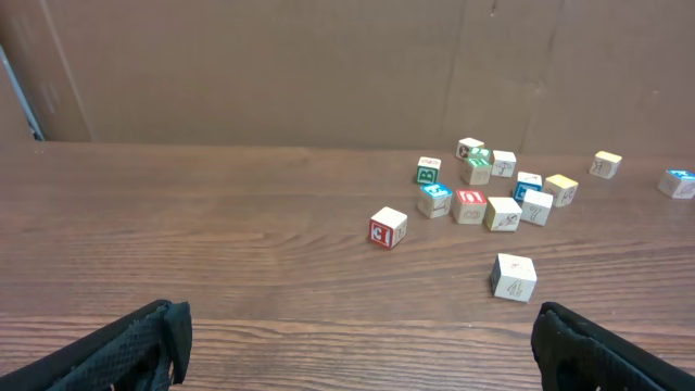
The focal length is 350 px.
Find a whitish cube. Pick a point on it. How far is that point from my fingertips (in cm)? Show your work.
Where the fingertips would meet: pixel (345, 321), depth ≈ 9.5 cm
Whitish cube: pixel (677, 185), depth ≈ 49.0 cm
Ahead = object depth - fingertip depth = 49.0 - 9.5 = 39.5 cm
Right of the fingertips ≈ 46.2 cm
Down from the fingertips ≈ -4.9 cm
Total distance = √(ahead² + right² + down²) = √(39.5² + 46.2² + (-4.9)²) = 61.0 cm
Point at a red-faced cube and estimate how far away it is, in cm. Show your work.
Position in the image: (469, 201)
Opposite edges: (468, 224), (471, 190)
Size in the image = √((471 - 468)² + (224 - 190)²) = 34 px
Real size ≈ 4.1 cm
Distance = focal length · real size / size in the image = 350 · 4.1 / 34 = 42.2 cm
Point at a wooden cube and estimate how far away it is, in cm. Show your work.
Position in the image: (389, 221)
Opposite edges: (370, 219), (404, 235)
Size in the image = √((404 - 370)² + (235 - 219)²) = 38 px
Real size ≈ 4.2 cm
Distance = focal length · real size / size in the image = 350 · 4.2 / 38 = 38.7 cm
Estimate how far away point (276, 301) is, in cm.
31.5
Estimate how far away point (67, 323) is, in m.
0.288
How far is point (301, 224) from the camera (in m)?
0.418
